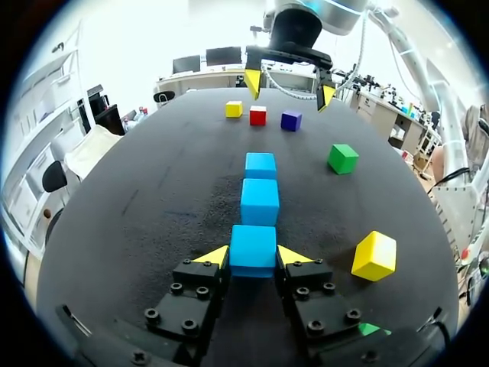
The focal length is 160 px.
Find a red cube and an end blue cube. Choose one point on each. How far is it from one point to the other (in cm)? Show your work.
Red cube: at (259, 115), depth ≈ 28.2 cm
End blue cube: at (252, 249), depth ≈ 9.5 cm
Difference in the image plane ≈ 17.5 cm
Depth difference = 28.2 − 9.5 = 18.7 cm
Distance = √(difference in the image plane² + depth difference²) = √(17.5² + 18.7²) = 25.6 cm
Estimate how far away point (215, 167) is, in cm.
20.1
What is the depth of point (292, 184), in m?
0.182
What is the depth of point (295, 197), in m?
0.169
